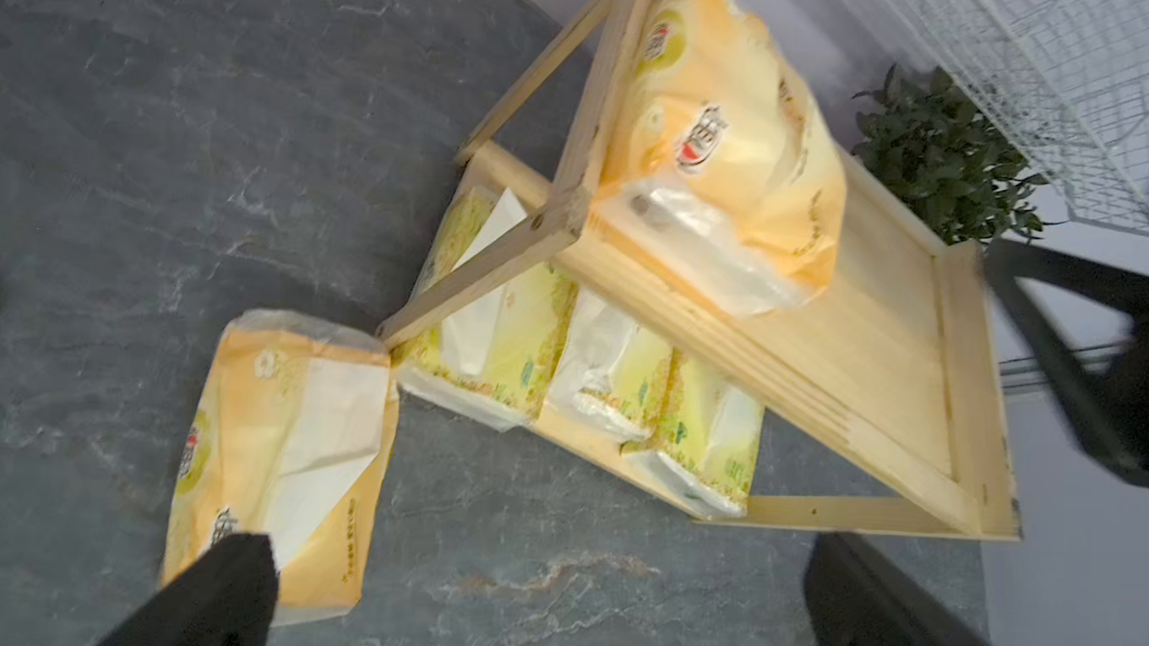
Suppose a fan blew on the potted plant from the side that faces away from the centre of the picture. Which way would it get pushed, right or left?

left

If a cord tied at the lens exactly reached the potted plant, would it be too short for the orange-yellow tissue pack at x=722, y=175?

no

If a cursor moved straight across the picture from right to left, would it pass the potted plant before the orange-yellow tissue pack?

yes

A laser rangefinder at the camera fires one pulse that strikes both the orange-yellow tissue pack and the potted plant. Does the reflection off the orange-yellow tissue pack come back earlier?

yes

